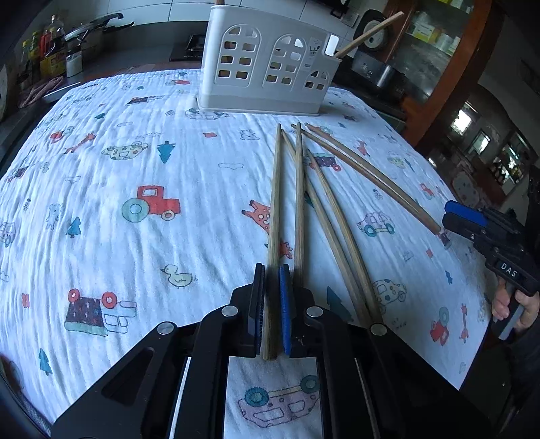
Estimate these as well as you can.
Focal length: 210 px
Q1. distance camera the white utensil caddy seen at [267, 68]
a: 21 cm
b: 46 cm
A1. a

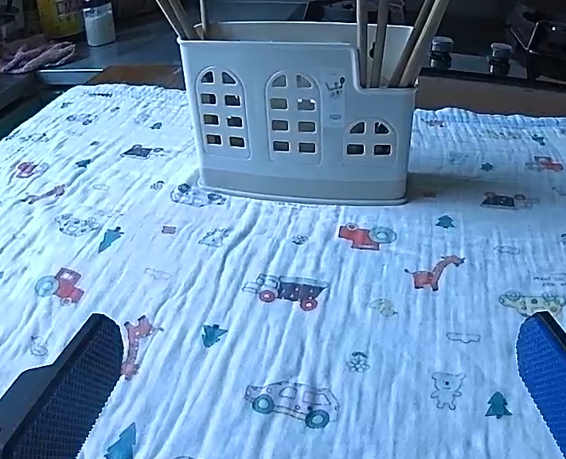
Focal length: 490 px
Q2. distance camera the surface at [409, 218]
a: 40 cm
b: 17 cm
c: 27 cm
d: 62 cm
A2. a

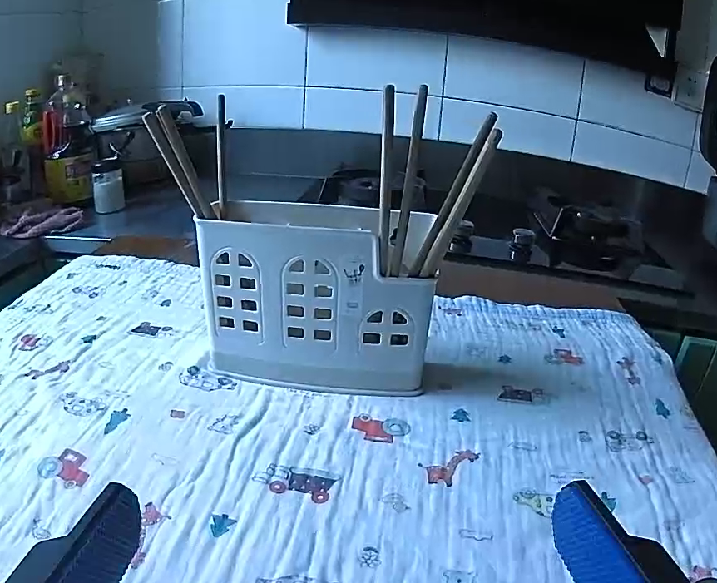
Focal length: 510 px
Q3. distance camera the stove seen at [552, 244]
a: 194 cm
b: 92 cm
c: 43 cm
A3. b

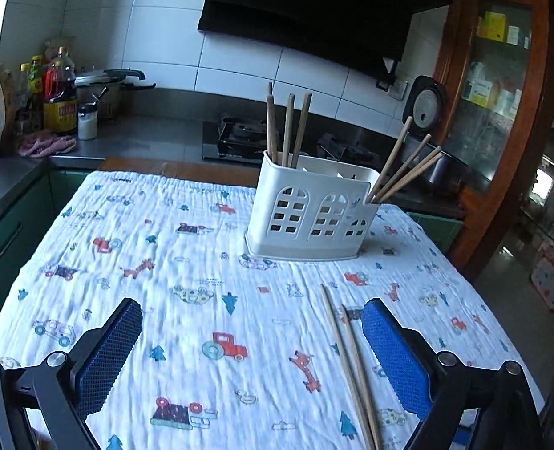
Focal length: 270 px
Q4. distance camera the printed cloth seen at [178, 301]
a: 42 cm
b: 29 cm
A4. b

